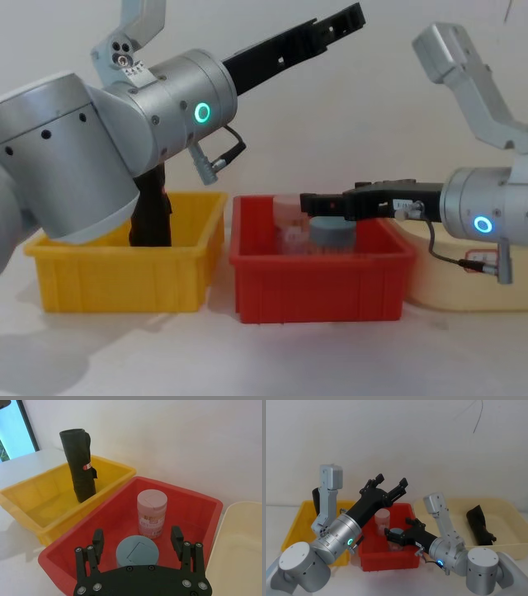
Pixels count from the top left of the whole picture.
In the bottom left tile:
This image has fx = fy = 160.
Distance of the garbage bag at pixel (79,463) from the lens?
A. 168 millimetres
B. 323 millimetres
B.
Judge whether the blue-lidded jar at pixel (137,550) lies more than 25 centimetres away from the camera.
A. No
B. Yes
A.
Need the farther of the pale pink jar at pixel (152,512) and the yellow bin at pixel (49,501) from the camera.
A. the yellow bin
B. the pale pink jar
A.
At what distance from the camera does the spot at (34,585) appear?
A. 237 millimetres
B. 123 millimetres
A.
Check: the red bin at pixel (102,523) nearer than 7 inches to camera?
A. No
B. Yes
A.
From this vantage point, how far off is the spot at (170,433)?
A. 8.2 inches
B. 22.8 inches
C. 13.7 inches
C.
